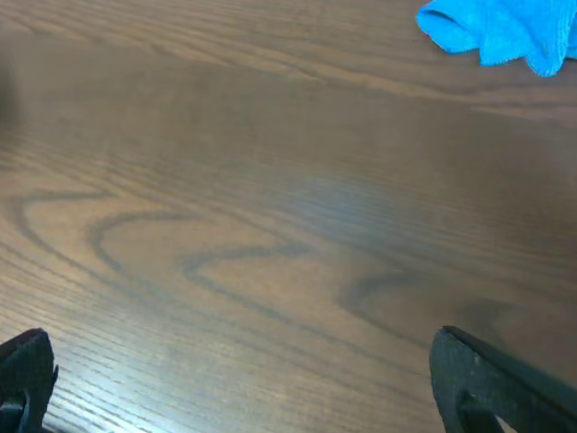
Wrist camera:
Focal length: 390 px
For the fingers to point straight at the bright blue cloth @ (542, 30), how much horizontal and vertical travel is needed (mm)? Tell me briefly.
Shift it 280 millimeters right and 78 millimeters up.

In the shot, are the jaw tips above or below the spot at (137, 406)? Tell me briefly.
The jaw tips appear above the spot at (137, 406) in the shot.

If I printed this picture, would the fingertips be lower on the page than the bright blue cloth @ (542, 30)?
Yes.

